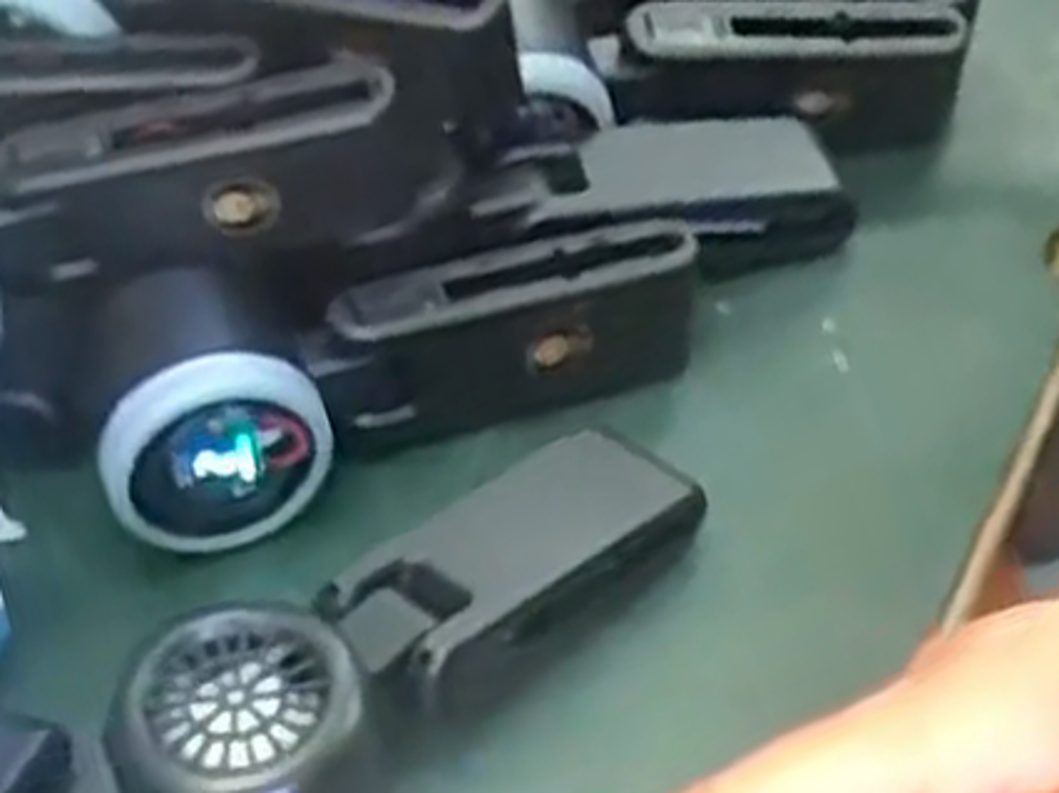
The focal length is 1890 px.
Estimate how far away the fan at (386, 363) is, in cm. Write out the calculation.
Edge pixels: (93, 420), (686, 359)
Real span ≈ 15.7 cm
Span in pixels = √((686 - 93)² + (420 - 359)²) = 596 px
Depth = focal length · real span / span in pixels = 1890 · 15.7 / 596 = 49.8 cm
